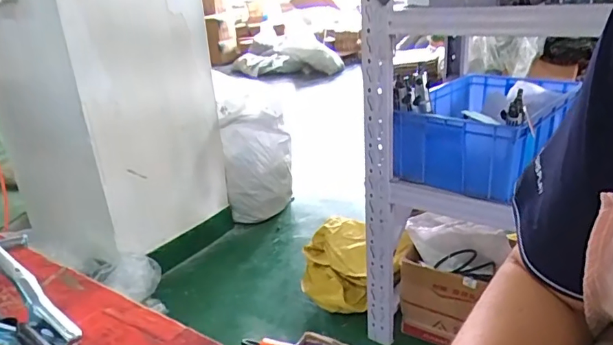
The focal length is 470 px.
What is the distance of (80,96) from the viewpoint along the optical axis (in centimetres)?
155.0

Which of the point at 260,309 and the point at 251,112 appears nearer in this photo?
the point at 260,309

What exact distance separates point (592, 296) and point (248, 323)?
1.649m

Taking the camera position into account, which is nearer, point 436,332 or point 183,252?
point 436,332

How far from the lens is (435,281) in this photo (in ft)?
4.755

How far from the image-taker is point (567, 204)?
0.997ft

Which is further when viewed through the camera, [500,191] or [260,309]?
[260,309]

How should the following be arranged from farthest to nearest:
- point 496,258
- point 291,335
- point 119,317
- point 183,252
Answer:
point 183,252
point 291,335
point 496,258
point 119,317

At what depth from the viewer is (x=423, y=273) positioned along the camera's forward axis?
1460 millimetres

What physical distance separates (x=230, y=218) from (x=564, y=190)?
88.24 inches

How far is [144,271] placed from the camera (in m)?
1.837

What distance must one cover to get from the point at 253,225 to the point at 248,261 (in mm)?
327

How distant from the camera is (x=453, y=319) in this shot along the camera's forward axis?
148.0 centimetres

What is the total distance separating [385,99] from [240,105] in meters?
1.137

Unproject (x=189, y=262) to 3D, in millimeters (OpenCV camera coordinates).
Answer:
(-545, 420, 2203)

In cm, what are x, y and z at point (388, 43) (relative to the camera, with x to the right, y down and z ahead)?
(20.5, -32.2, 118.6)

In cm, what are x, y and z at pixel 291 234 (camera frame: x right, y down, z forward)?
(-7.7, 32.0, 246.7)

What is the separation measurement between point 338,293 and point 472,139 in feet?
2.711

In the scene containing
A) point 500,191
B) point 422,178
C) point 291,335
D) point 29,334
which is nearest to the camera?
point 29,334

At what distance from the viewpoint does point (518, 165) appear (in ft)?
3.708

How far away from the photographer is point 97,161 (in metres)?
1.775

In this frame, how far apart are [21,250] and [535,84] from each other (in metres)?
1.447

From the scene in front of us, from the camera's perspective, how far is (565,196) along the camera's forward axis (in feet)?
1.010
